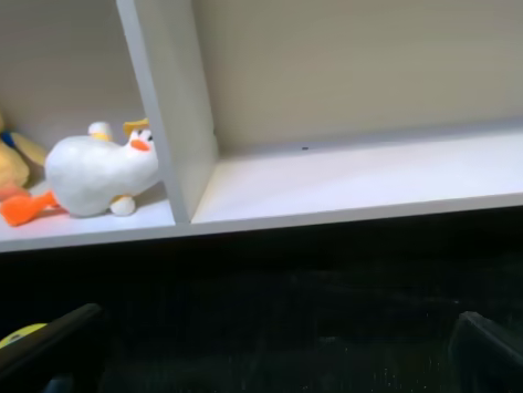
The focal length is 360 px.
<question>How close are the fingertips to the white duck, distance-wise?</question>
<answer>28.6 centimeters</answer>
